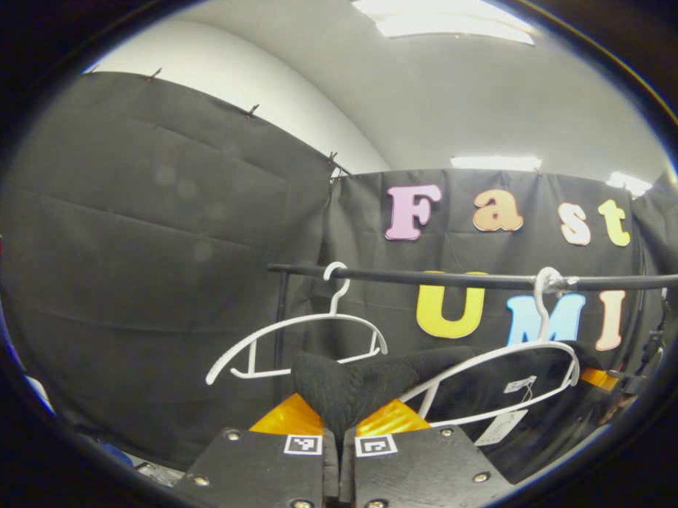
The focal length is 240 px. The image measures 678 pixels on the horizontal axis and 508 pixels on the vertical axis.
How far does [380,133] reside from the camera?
7.952 feet

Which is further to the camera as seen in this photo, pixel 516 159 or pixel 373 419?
pixel 516 159

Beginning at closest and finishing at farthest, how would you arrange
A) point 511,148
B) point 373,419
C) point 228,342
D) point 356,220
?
point 373,419 < point 228,342 < point 356,220 < point 511,148

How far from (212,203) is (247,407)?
97.3cm

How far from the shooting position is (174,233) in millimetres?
653

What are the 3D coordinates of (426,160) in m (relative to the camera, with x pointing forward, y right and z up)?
(2.675, 1.143, 1.389)

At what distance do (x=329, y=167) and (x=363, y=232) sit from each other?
537 mm

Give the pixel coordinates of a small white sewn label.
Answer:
[519,385]

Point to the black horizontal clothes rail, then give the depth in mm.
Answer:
(456,277), 247 mm

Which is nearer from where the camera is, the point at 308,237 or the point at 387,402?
the point at 387,402

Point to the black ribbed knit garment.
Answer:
[344,385]

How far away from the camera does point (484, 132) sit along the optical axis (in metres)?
1.868

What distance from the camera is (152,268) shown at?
0.579 m

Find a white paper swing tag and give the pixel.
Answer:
(500, 428)

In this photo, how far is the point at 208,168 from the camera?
0.768 m

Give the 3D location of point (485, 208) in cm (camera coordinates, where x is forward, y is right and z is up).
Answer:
(88.2, 65.5, 23.4)

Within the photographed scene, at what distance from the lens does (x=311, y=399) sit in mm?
87

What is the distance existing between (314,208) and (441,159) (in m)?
2.264

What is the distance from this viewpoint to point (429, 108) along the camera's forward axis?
184.7cm

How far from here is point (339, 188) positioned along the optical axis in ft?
4.282

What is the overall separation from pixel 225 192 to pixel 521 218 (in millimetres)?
1239
